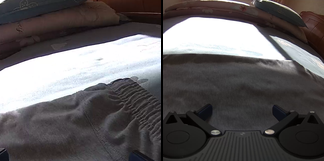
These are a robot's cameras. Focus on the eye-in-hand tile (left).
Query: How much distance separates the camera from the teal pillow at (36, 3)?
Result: 0.969 meters.
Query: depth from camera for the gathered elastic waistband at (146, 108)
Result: 0.190 meters.
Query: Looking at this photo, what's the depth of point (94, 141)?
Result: 0.194 meters.
